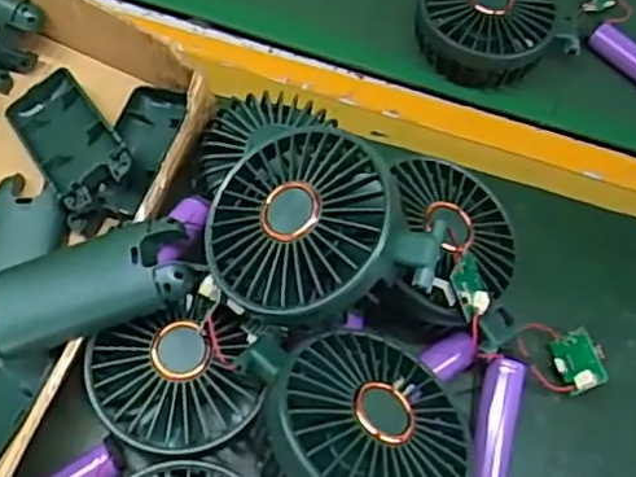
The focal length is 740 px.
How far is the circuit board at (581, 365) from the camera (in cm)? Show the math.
Opposite edges: (566, 332), (590, 389)
True span ≈ 3.1 cm
Span in the image = √((590 − 566)² + (389 − 332)²) = 62 px
Depth = focal length × true span ÷ span in the image = 740 × 3.1 ÷ 62 = 37.0 cm
